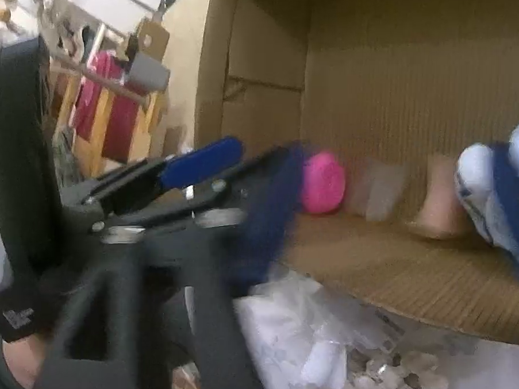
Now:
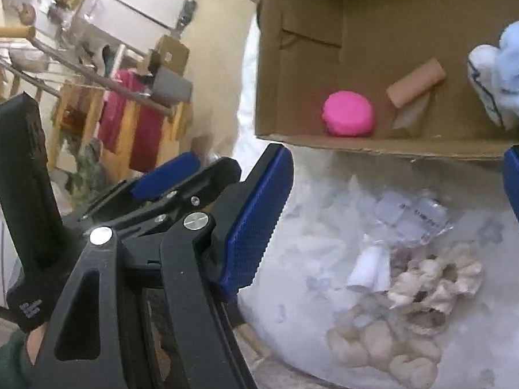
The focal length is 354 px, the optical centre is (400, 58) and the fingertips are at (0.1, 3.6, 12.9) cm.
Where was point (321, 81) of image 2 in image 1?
[277, 135]
